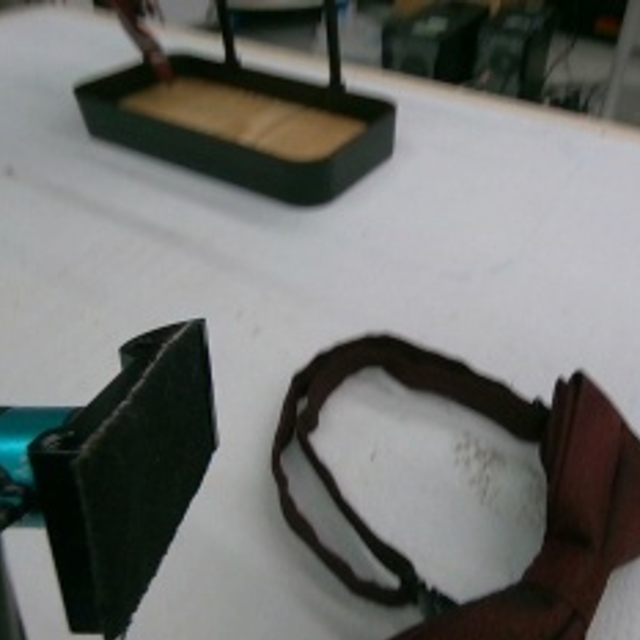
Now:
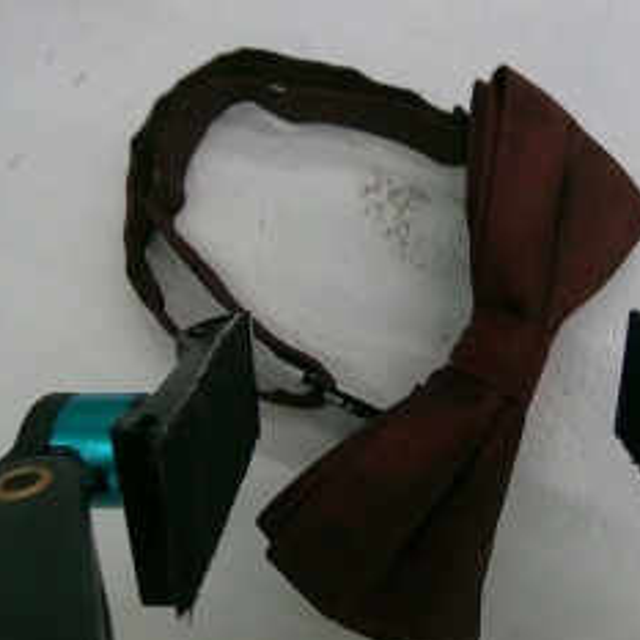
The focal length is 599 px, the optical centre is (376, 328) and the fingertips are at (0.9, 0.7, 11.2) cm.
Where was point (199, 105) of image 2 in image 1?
[346, 362]
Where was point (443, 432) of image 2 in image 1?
[518, 628]
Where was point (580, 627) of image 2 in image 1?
out of view
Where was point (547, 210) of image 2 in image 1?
[606, 476]
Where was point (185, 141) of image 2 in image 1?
[328, 385]
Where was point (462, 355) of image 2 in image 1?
[535, 572]
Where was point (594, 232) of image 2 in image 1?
out of view
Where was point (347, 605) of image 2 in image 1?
out of view
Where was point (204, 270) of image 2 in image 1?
[325, 471]
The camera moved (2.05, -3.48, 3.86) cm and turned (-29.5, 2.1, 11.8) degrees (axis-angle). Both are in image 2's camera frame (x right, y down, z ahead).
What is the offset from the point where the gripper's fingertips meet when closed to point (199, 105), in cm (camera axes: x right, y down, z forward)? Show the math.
Match in image 1: (346, 362)
Lens distortion: small
Without the rotation = (346, 362) rotated by (29.5, -2.1, -11.8) degrees = (293, 44)
Shift in x = 293 − 199 = 94 px
Pixels from centre = 293 − 376 = -83 px
Depth = (focal length × move right − pixels from centre × move ahead) / shift = (599 × 2.05 − (-83) × 3.86) / 94 = (1227.95 − (-320.38)) / 94 = 1548.33 / 94 = 16.5 cm
Right of the camera = (x − centre x) × depth / focal length = (199 − 376) × 16.5 / 599 = -4.9 cm
Down from the camera = (y − centre y) × depth / focal length = (105 − 328) × 16.5 / 599 = -6.1 cm
Offset = (right, down, depth) − fingertips = (-4.9, -6.1, 16.5) − (0.9, 0.7, 11.2) = (-5.8, -6.8, 5.3) cm
Would closing now pinch that exact spot? no
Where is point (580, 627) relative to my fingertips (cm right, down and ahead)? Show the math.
Match in image 1: out of view, so can't triangulate
Depth by eye ≈ 12.9 cm
Right of the camera = (x − centre x) × depth / focal length = (580 − 376) × 12.9 / 599 = 4.4 cm
Down from the camera = (y − centre y) × depth / focal length = (627 − 328) × 12.9 / 599 = 6.4 cm
Offset = (right, down, depth) − fingertips = (4.4, 6.4, 12.9) − (0.9, 0.7, 11.2) = (3.5, 5.7, 1.7) cm
Would closing now pinch that exact spot? no
